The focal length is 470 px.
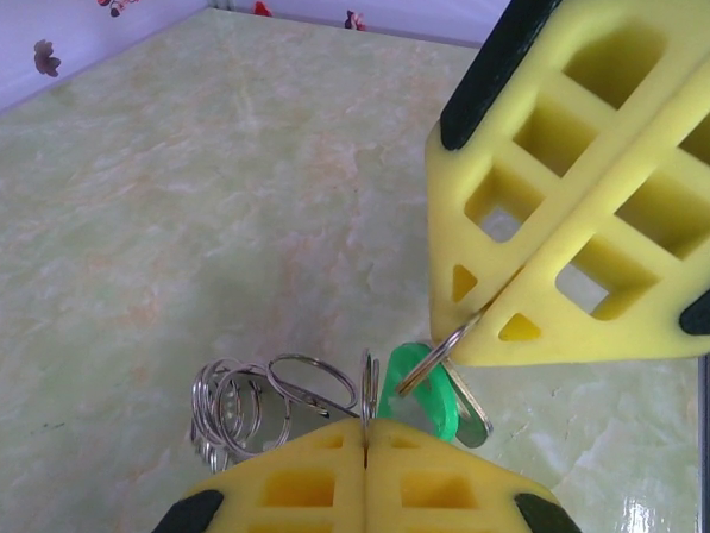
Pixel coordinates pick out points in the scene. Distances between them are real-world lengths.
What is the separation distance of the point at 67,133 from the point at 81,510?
40.9cm

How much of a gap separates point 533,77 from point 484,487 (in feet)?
0.192

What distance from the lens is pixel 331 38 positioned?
2.132 ft

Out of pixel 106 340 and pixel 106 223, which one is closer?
pixel 106 340

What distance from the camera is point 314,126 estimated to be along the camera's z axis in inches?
19.25

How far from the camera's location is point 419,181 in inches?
16.45

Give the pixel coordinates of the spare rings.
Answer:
(224,401)

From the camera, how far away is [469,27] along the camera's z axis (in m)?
0.649

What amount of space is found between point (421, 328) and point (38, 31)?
0.592m

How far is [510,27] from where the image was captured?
0.066 m

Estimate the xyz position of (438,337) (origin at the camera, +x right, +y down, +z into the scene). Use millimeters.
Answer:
(14, 12, 81)

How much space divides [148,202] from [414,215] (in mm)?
232

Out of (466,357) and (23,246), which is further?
(23,246)

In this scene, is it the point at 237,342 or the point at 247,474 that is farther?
the point at 237,342

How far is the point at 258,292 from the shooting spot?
335 millimetres

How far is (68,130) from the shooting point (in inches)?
19.78

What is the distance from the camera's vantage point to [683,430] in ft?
0.829

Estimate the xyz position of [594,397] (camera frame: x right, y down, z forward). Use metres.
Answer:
(0.139, 0.077, 0.268)

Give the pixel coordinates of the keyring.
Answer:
[368,387]

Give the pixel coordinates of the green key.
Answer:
(422, 392)
